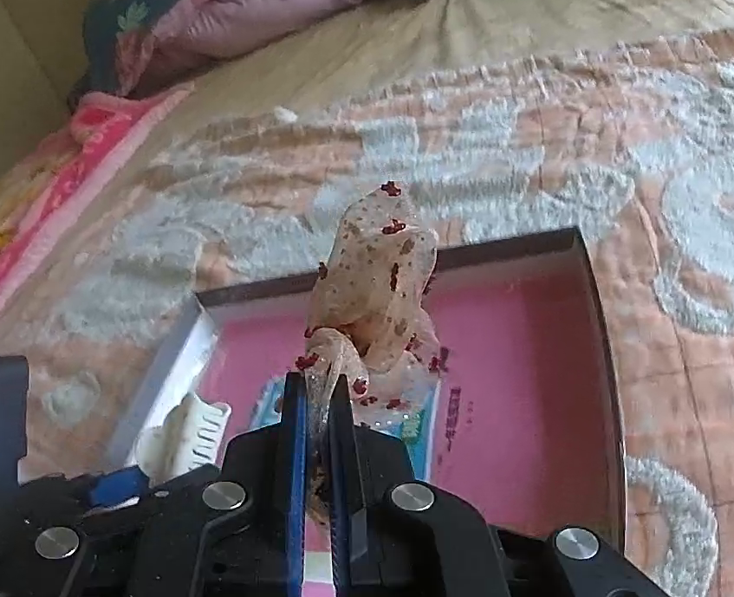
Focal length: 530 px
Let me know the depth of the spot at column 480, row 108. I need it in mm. 557mm
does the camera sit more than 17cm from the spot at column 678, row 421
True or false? true
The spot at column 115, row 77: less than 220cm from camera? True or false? true
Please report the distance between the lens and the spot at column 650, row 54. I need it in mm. 506mm
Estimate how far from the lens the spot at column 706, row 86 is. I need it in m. 0.435m
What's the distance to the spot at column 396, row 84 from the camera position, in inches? 26.7in
